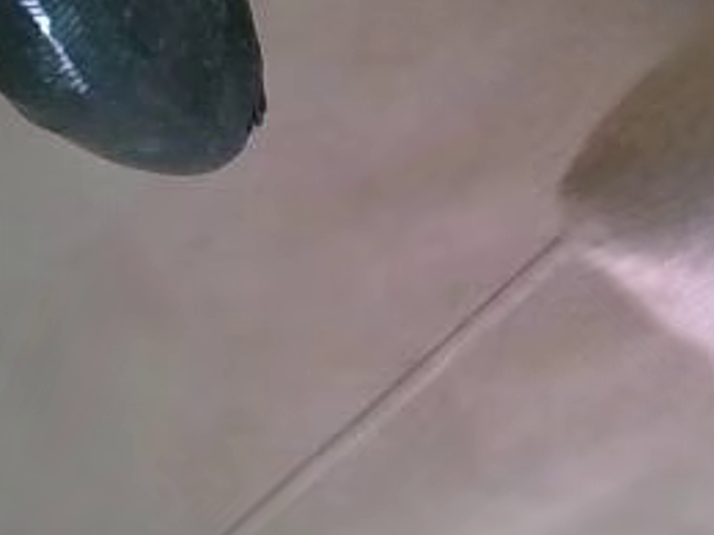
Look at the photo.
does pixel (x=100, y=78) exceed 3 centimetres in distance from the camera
yes
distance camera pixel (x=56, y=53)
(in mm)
72 millimetres
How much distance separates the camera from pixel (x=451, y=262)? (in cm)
32.1 centimetres
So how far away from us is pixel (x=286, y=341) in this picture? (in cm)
35.8 centimetres
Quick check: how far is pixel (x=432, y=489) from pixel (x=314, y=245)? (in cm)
9.1 centimetres
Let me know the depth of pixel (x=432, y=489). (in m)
0.361 metres
